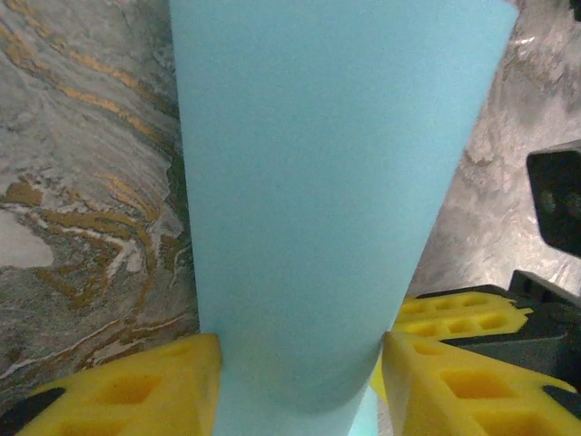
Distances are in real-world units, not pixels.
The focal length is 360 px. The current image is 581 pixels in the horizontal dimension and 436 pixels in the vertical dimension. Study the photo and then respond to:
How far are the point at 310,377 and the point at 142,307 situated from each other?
45 mm

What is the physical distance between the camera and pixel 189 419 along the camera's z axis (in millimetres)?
71

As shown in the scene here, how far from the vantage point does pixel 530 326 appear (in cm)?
12.1

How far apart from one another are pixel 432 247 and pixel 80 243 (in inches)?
6.16

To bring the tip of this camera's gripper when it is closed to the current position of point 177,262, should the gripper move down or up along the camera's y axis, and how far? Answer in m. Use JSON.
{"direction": "up", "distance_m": 0.024}

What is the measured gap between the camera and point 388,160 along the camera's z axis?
60mm

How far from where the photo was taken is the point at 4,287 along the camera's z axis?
6.8cm

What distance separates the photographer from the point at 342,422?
0.358ft

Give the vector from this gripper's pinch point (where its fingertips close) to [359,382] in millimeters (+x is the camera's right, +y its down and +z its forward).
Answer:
(17, 11, 6)

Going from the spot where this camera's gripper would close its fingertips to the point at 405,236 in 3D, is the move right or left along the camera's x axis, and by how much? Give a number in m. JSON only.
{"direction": "right", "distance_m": 0.021}

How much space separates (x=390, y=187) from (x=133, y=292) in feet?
0.211

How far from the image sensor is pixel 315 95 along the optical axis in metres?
0.054

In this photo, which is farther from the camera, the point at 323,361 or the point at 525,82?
the point at 525,82

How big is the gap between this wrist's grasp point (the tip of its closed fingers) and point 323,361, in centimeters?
0.9

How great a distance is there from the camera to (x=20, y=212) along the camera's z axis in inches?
2.66

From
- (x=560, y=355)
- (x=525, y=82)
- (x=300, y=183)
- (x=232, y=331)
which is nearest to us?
(x=300, y=183)

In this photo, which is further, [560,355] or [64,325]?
[560,355]

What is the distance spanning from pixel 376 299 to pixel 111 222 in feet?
0.202

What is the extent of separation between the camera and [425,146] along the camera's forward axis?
0.200 feet

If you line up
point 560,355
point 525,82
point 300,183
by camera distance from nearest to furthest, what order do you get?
point 300,183
point 560,355
point 525,82

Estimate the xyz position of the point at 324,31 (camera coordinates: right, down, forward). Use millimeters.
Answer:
(4, -26, 50)

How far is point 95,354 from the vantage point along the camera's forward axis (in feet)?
0.270

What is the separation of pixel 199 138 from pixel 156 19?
3.2 cm

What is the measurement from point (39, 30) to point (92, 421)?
0.227 feet

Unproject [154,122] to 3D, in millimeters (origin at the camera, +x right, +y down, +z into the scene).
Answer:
(-32, -22, 80)

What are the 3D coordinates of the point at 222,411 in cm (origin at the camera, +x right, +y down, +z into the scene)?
(-2.1, 5.7, 10.4)

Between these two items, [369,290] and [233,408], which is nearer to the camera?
[369,290]
